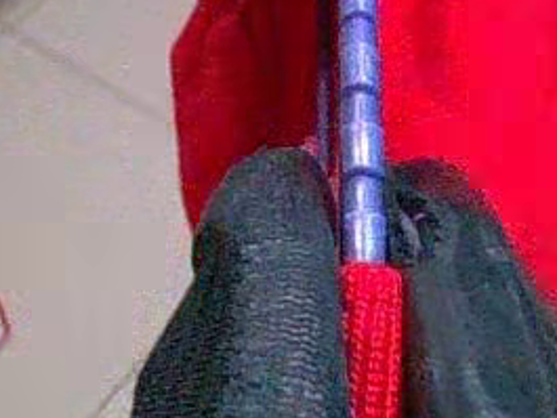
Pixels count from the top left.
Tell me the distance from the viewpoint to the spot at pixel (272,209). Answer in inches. 3
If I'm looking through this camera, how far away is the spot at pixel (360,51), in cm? 9
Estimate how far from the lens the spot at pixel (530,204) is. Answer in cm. 12
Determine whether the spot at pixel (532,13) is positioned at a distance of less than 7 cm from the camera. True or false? False.
